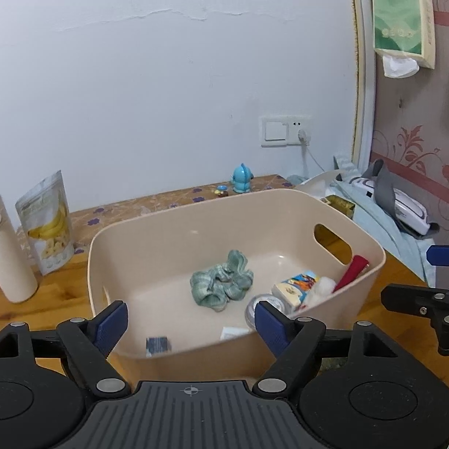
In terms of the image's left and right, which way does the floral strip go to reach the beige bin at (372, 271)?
right
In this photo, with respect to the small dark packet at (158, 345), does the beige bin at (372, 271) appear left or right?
right
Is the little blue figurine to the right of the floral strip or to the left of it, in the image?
right
